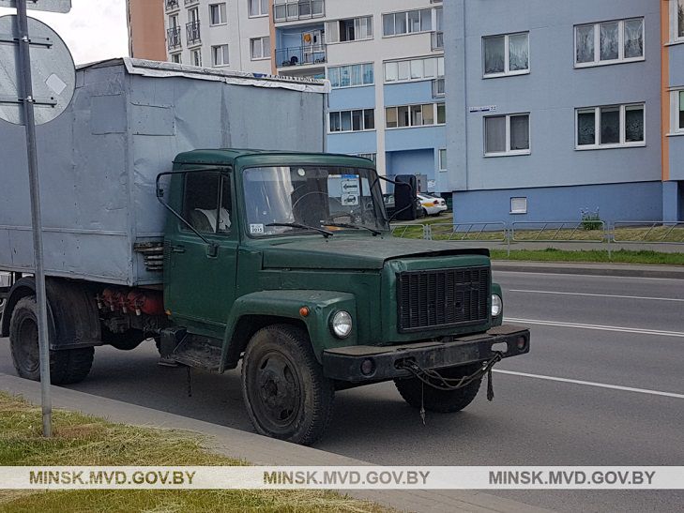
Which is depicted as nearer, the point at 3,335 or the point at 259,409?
the point at 259,409

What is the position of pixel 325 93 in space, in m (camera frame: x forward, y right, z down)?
(10.99, -0.19, -1.81)

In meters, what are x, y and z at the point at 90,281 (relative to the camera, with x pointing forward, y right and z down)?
(10.03, -2.54, 0.26)

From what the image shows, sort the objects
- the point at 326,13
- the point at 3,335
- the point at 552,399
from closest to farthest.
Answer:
1. the point at 552,399
2. the point at 3,335
3. the point at 326,13

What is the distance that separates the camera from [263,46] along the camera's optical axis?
236 ft

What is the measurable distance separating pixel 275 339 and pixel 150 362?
4.76 m

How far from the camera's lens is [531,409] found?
28.6ft

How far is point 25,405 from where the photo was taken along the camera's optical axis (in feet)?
26.9

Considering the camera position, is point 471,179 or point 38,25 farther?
point 471,179

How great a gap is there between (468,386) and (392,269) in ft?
5.47

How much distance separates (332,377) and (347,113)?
56.5 meters

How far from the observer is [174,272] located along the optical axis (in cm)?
893

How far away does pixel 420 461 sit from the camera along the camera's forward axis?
7125mm

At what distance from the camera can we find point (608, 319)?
573 inches

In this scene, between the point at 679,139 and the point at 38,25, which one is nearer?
the point at 38,25

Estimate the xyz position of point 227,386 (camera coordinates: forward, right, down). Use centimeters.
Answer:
(1018, -117, 134)

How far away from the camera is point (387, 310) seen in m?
7.22

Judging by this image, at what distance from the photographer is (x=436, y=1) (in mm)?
59784

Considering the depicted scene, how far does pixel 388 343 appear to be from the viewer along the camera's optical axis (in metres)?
7.29

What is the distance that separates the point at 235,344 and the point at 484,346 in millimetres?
1977

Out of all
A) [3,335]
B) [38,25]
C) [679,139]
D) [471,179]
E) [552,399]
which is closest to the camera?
[38,25]

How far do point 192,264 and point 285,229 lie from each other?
100 cm

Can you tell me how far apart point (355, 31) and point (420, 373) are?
5765cm
